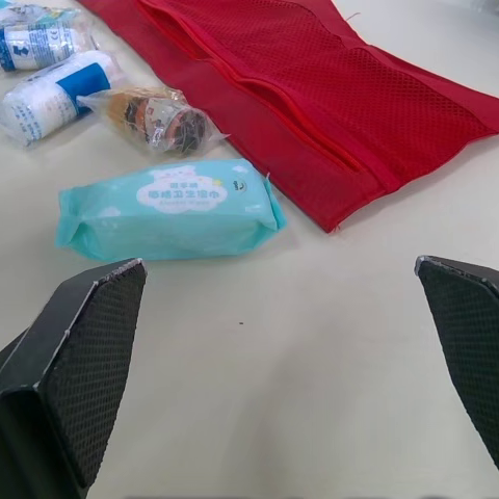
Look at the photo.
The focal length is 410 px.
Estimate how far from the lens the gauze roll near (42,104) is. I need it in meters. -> Approx. 0.243m.
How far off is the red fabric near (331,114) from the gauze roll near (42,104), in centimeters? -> Approx. 17.7cm.
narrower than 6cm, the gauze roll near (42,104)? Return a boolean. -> True
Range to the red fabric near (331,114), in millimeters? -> Approx. 252mm.
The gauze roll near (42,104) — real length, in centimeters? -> Approx. 8.8cm.
